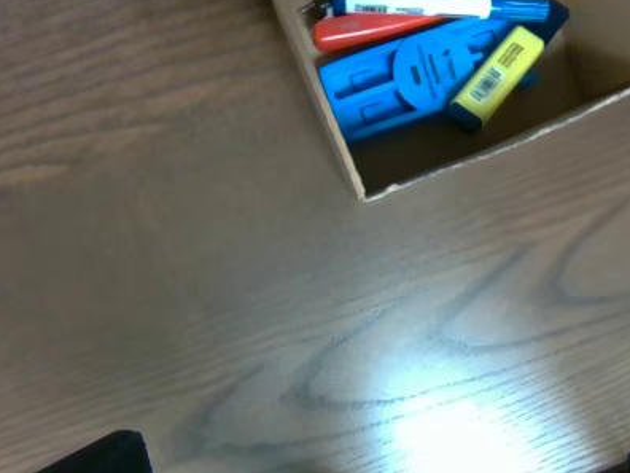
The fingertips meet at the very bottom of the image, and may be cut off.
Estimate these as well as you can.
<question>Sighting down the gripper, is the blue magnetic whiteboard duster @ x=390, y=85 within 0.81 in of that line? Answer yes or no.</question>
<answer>No</answer>
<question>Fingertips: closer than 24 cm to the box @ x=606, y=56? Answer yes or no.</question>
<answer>No</answer>
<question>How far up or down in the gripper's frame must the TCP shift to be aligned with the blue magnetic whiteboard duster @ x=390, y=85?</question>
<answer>Move 4 cm up.</answer>
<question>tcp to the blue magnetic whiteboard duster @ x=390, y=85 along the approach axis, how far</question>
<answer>I'd say 29 cm.</answer>
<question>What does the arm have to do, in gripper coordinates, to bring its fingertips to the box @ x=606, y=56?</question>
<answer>Move the gripper 15 cm right, 5 cm up and 29 cm forward.</answer>
